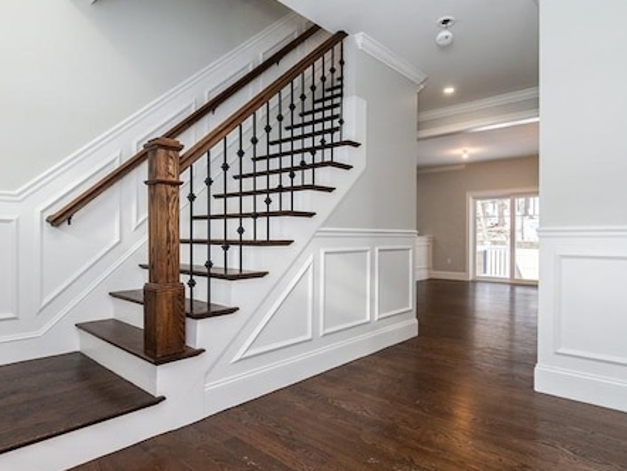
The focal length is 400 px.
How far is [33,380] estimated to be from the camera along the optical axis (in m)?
2.02

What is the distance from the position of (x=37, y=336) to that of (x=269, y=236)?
4.97 feet

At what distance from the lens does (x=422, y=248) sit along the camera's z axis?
9.21 m

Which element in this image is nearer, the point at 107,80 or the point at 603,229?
the point at 603,229

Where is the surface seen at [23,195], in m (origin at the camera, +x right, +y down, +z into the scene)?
(-1.72, -0.23, 2.35)

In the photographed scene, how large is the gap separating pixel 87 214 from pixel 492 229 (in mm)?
8184

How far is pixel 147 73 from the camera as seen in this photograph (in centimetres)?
290

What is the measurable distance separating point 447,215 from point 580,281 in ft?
23.3

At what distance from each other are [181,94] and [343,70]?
50.2 inches

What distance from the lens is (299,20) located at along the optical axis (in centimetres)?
399

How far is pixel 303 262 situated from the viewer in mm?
2589

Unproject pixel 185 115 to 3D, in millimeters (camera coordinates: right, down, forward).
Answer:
(-1002, -930, 3129)

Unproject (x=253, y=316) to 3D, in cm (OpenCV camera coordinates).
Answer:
(-34, 46, 226)

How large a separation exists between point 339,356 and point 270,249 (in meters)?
0.99

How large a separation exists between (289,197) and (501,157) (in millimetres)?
6723

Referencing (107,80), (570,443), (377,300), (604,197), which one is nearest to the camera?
(570,443)

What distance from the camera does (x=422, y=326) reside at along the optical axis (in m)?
4.10

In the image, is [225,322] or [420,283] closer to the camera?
[225,322]

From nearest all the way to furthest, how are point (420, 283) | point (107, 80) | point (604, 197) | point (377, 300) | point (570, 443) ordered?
point (570, 443) → point (604, 197) → point (107, 80) → point (377, 300) → point (420, 283)

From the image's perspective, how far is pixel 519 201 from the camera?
27.5ft

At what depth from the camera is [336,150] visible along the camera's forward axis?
307 centimetres

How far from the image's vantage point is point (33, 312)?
2.37 meters

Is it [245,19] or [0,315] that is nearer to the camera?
[0,315]
